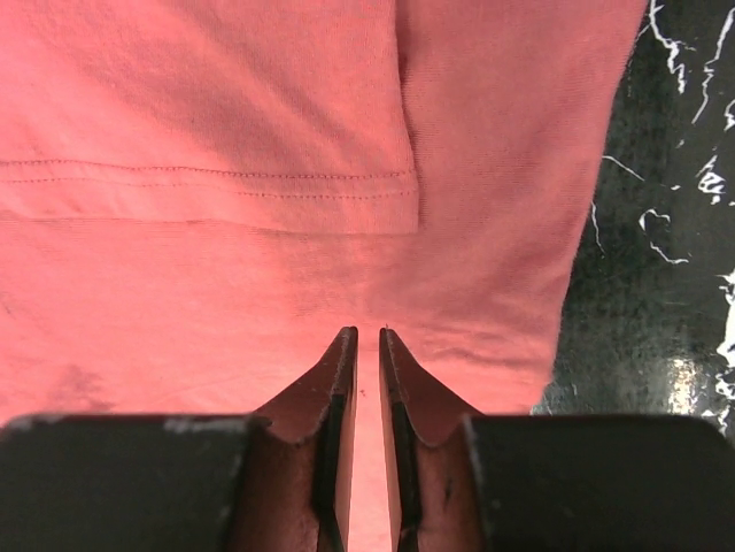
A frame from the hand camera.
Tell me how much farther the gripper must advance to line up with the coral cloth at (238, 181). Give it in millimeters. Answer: Around 38 mm.
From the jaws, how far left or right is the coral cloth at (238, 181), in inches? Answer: 1.6 in left.
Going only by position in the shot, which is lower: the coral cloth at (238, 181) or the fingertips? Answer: The fingertips.
